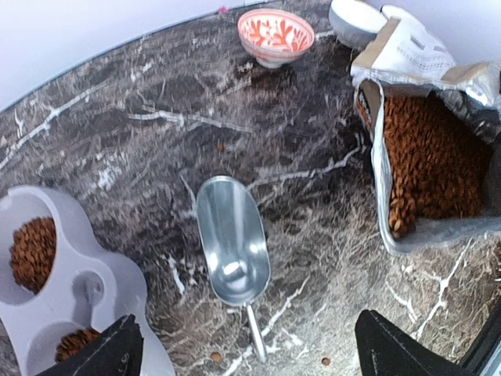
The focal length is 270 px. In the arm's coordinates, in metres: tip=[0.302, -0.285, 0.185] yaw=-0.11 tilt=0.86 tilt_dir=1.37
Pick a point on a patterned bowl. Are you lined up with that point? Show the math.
Patterned bowl: at (275, 35)
Spot straight below the gripper: (232, 316)
Gap right in the image ≈ 0.064 m
Gap up in the image ≈ 0.402 m
Image right, in the arm's axes = (cos(yaw), sin(yaw)) = (cos(-0.11), sin(-0.11)) = (0.994, -0.110)
Image up, in the arm's axes = (-sin(yaw), cos(yaw)) = (0.110, 0.994)
Move = gap right · image right + gap up · image up = 0.064 · (0.994, -0.110) + 0.402 · (0.110, 0.994) = (0.108, 0.393) m
Target = tip + move = (0.302, -0.285) + (0.108, 0.393) = (0.410, 0.108) m
Distance to move = √(0.108² + 0.393²) = 0.408 m
Lined up (within 0.02 m)? 0.408 ≥ 0.02, so no
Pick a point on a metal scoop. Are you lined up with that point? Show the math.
Metal scoop: at (230, 225)
Spot straight below the gripper: (232, 316)
Gap right in the image ≈ -0.005 m
Gap up in the image ≈ 0.079 m
Image right, in the arm's axes = (cos(yaw), sin(yaw)) = (cos(-0.11), sin(-0.11)) = (0.994, -0.110)
Image up, in the arm's axes = (-sin(yaw), cos(yaw)) = (0.110, 0.994)
Move = gap right · image right + gap up · image up = -0.005 · (0.994, -0.110) + 0.079 · (0.110, 0.994) = (0.004, 0.079) m
Target = tip + move = (0.302, -0.285) + (0.004, 0.079) = (0.306, -0.206) m
Distance to move = √(0.004² + 0.079²) = 0.079 m
Lined up (within 0.02 m)? 0.079 ≥ 0.02, so no
